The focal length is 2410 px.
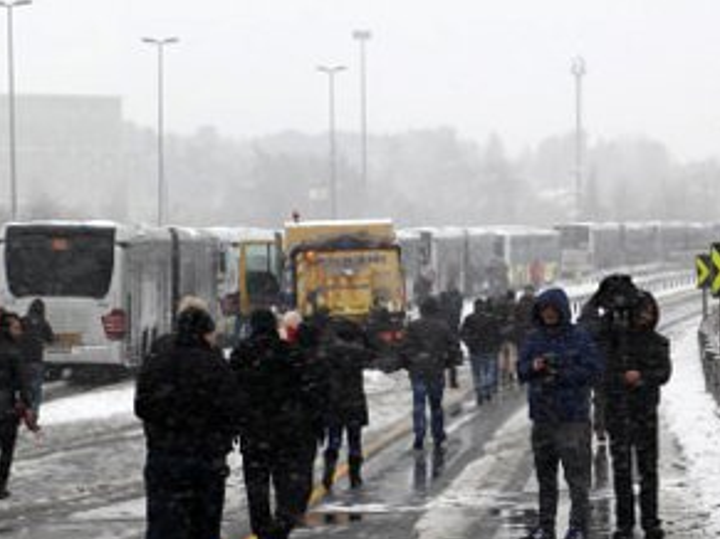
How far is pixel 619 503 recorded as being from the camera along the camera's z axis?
58.1ft

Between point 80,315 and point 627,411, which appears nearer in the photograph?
point 627,411

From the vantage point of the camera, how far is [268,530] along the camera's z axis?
1603 centimetres

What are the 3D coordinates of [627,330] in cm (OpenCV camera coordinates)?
(199, 45, 1795)

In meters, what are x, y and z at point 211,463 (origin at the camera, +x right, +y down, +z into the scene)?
(-0.78, 1.02, 12.65)

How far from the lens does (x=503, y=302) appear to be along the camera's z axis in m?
40.4

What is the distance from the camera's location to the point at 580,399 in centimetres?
1652

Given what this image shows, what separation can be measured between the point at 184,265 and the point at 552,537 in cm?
3579

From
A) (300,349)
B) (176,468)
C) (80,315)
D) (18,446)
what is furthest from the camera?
(80,315)

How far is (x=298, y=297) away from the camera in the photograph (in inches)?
2012

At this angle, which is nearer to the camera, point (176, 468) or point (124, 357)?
point (176, 468)

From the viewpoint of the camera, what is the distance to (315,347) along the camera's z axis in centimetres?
1846

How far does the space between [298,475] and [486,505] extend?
347 cm

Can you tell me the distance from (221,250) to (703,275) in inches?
708

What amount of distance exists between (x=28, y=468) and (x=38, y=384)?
19.1 ft

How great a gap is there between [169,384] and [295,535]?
5.44 m

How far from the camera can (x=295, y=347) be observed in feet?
55.6

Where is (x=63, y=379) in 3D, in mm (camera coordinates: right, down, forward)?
(-6000, 2226, 48878)

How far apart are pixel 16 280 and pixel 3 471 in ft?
74.5

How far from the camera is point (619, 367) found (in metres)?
17.8

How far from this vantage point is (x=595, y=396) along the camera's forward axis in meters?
27.9

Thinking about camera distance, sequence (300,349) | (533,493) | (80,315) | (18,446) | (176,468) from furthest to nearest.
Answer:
(80,315)
(18,446)
(533,493)
(300,349)
(176,468)

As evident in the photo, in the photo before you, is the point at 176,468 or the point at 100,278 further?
the point at 100,278
